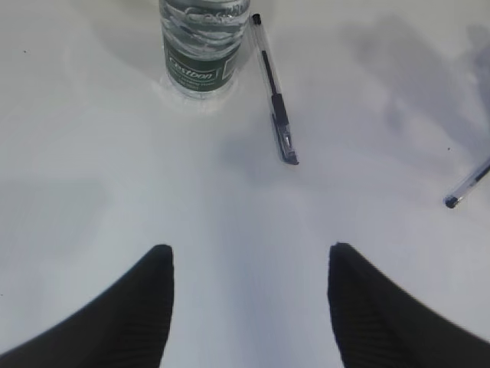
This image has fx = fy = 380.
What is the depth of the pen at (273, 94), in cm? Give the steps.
Actual span ≈ 15.1 cm
Edge pixels: (254, 15), (291, 164)
Apparent span = sqrt((291 - 254)^2 + (164 - 15)^2) = 154 px
Distance from the camera = focal length * actual span / apparent span = 380 * 15.1 / 154 = 37.3 cm
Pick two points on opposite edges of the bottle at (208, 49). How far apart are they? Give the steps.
Actual span ≈ 5.5 cm
Edge pixels: (164, 49), (237, 49)
Apparent span = 237 - 164 = 73 px
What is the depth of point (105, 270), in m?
0.301
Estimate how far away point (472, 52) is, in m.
0.399
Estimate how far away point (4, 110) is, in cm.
31.6
